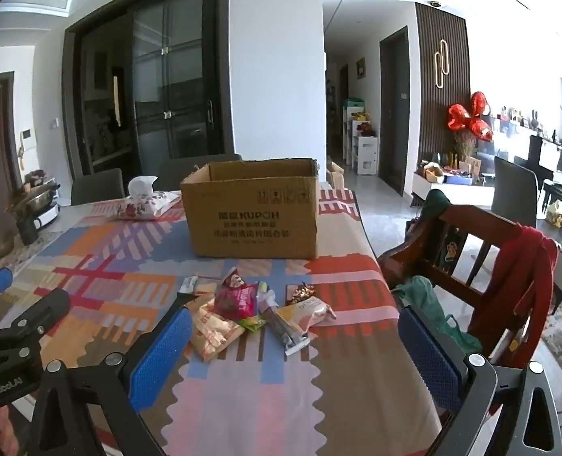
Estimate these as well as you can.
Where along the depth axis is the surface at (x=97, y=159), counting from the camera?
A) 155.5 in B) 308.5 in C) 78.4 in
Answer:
C
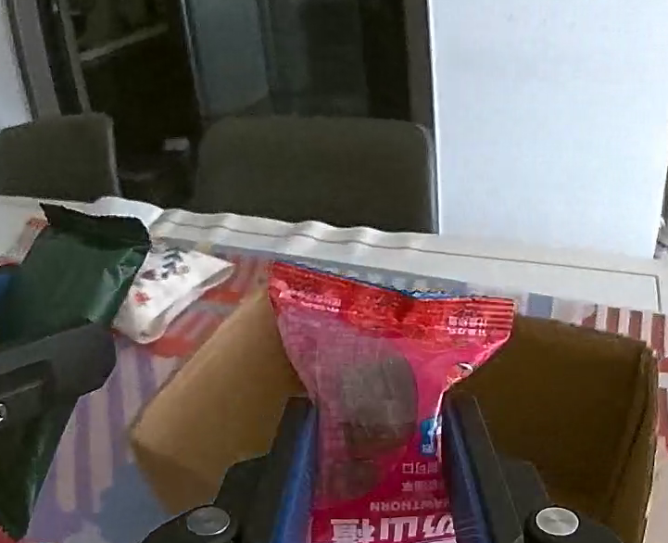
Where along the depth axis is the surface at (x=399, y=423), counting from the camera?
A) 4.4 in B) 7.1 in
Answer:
A
